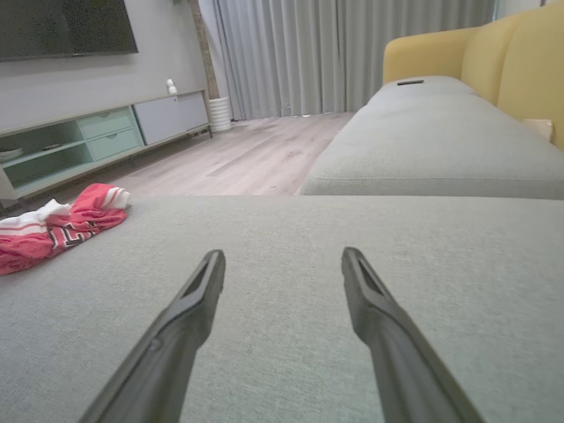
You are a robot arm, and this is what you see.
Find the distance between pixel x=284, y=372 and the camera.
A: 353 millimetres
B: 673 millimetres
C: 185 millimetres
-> C: 185 millimetres
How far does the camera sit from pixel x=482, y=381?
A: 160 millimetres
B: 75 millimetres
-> A: 160 millimetres
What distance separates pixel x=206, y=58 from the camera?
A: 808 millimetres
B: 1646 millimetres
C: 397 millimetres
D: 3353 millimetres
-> D: 3353 millimetres
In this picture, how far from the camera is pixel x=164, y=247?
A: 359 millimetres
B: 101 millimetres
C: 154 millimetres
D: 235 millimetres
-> A: 359 millimetres
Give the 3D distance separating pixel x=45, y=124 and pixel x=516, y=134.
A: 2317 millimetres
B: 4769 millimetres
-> A: 2317 millimetres
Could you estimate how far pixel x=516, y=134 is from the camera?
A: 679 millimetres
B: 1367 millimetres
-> A: 679 millimetres
